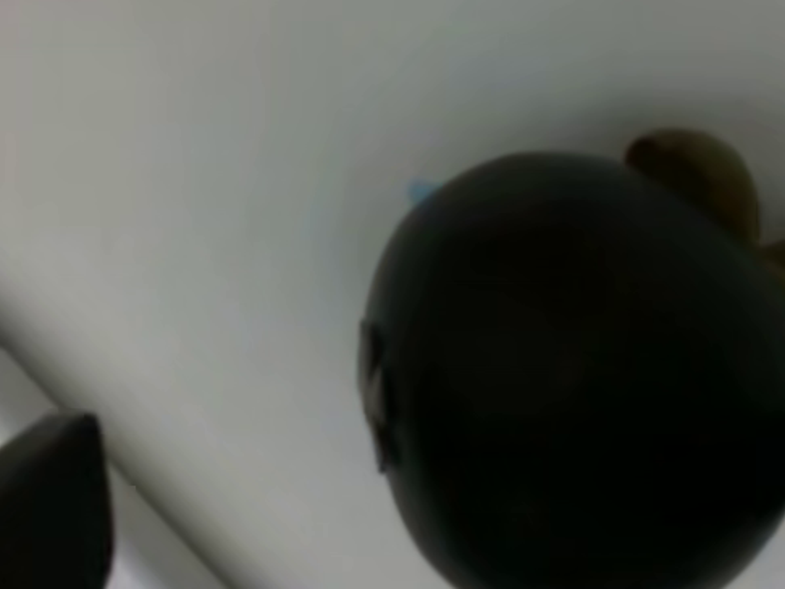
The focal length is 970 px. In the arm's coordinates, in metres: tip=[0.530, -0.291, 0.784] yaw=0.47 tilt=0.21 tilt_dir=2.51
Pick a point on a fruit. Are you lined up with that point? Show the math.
Fruit: at (591, 413)
Spot straight below the gripper: (482, 458)
Gap right in the image: about 0.013 m
Gap up in the image: about 0.009 m
Image right, in the arm's axes = (cos(yaw), sin(yaw)) = (cos(0.47), sin(0.47)) = (0.892, 0.453)
Image up, in the arm's axes = (-sin(yaw), cos(yaw)) = (-0.453, 0.892)
Move = gap right * image right + gap up * image up = 0.013 * (0.892, 0.453) + 0.009 * (-0.453, 0.892) = (0.008, 0.014) m
Goal = tip + move = (0.530, -0.291) + (0.008, 0.014) = (0.538, -0.277) m
Distance to move = sqrt(0.008^2 + 0.014^2) = 0.016 m
Lined up (within 0.02 m)? 0.016 < 0.02, so yes
